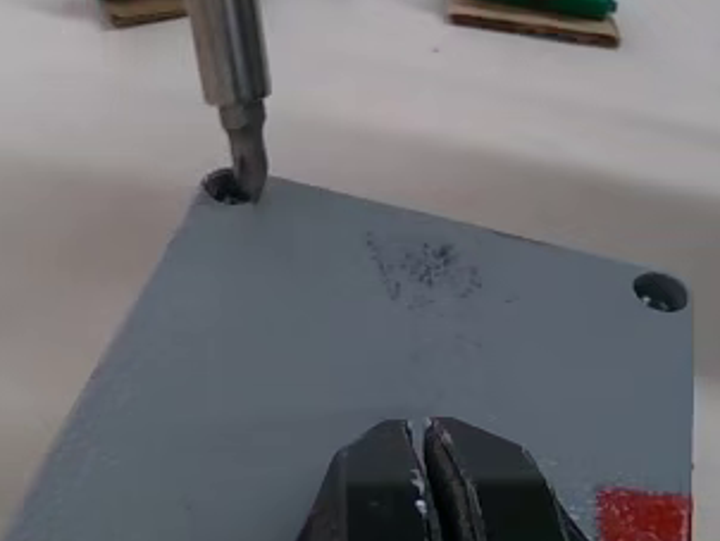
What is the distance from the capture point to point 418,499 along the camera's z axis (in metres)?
0.077

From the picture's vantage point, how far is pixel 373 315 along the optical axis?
0.401 feet

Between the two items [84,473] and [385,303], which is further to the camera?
[385,303]

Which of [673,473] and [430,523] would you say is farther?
[673,473]

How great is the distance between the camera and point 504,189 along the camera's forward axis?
233 millimetres

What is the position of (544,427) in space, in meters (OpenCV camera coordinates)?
(0.022, 0.019, 0.113)

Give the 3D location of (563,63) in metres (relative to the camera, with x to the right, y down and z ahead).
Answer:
(0.058, -0.059, 0.277)

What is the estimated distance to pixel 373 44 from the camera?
27.0 cm

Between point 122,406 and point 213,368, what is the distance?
0.012 meters

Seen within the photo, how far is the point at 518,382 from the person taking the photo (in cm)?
11.8

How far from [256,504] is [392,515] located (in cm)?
3.0

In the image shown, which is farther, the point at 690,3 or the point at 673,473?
the point at 690,3

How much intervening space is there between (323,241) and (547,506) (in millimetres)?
63

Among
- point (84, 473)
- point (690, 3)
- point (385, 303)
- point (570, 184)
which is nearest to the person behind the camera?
point (84, 473)

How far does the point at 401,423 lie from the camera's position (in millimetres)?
98

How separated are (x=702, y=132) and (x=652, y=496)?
177mm

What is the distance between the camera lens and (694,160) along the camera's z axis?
0.252m

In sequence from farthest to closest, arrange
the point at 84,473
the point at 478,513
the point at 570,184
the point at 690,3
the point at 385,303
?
1. the point at 690,3
2. the point at 570,184
3. the point at 385,303
4. the point at 84,473
5. the point at 478,513

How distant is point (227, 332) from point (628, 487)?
52mm

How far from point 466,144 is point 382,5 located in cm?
6.5

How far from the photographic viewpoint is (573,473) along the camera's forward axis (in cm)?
10.9

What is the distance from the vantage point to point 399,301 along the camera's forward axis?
0.125 meters

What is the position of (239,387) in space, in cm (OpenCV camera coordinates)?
(-1.4, 1.4, 11.1)
